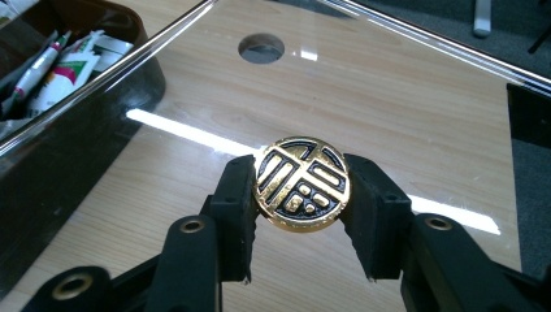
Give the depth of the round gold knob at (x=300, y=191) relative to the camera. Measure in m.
Maybe 0.084 m.
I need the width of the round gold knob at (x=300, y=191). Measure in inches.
Roughly 1.1 in.
